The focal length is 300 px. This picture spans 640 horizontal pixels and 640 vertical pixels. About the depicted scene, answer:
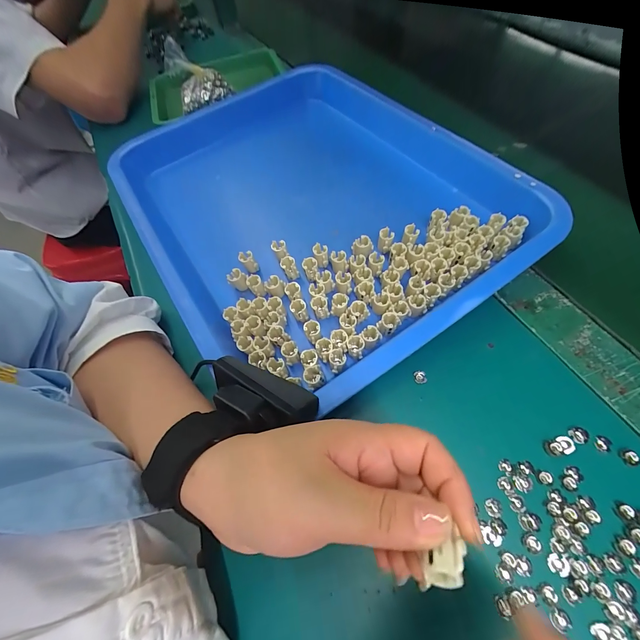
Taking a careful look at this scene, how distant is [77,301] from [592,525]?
386mm

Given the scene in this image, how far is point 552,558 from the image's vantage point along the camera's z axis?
7.37 inches

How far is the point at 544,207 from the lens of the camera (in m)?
0.274

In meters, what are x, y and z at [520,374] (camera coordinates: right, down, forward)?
(0.160, 0.044, 0.241)

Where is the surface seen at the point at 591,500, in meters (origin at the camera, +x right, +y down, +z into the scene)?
(0.178, 0.118, 0.199)

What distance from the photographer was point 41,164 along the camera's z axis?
66.7cm

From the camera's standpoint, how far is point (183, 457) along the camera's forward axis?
151 mm

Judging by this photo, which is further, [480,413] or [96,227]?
[96,227]

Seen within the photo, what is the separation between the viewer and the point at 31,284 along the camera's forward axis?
8.14 inches

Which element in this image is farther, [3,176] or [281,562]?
[3,176]

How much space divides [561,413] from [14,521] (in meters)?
0.310

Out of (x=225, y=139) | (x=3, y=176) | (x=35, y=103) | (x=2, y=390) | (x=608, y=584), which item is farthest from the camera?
(x=3, y=176)

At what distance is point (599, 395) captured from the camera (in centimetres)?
22.8

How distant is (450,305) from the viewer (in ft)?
0.773

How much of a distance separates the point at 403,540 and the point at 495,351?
0.184m

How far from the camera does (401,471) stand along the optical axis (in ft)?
0.486

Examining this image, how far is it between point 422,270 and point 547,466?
0.171 m

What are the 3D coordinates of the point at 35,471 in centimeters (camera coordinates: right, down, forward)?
(-11.6, 6.2, 12.4)

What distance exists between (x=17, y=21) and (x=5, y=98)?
11.2cm

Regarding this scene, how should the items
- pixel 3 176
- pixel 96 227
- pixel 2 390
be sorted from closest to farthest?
pixel 2 390 → pixel 3 176 → pixel 96 227

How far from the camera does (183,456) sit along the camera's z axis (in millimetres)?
151

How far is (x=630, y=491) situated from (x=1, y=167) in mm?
1024

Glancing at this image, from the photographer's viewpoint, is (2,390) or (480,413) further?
(480,413)
